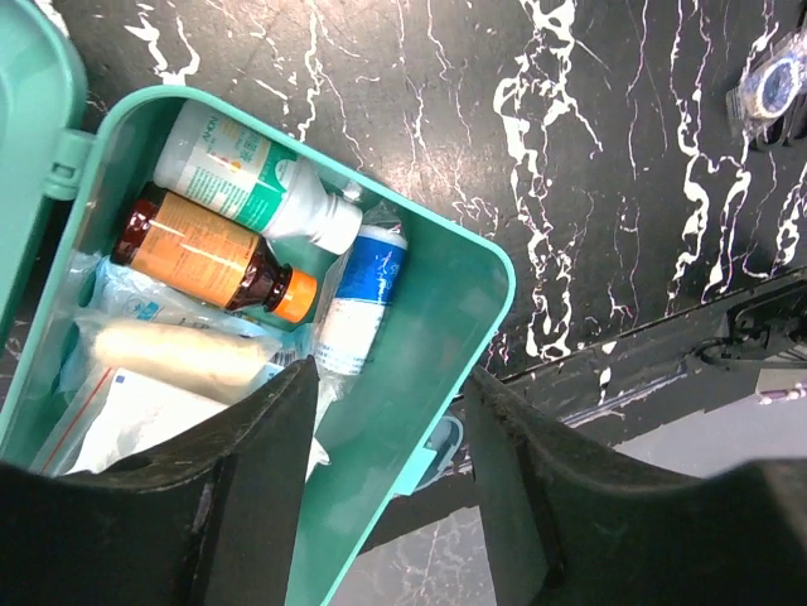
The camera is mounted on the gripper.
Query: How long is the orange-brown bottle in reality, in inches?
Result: 3.8 inches.
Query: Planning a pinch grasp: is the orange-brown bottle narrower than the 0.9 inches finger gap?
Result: No.
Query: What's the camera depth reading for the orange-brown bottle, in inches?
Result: 9.1 inches.
